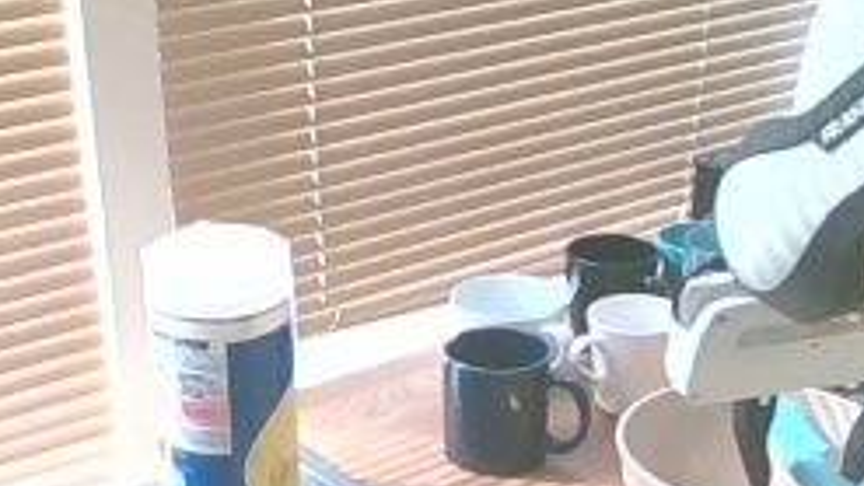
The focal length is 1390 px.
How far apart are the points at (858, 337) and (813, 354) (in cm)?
2.8
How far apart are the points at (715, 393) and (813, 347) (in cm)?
6.2
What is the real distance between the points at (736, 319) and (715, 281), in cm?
2.5
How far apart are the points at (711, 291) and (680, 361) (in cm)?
4.6
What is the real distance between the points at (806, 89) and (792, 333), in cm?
15.5
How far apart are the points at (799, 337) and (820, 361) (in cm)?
2.4
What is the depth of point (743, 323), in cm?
80.7
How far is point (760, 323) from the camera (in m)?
0.808
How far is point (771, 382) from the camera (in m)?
0.834
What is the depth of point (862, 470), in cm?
90.2
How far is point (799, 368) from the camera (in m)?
0.830
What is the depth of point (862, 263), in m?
0.627
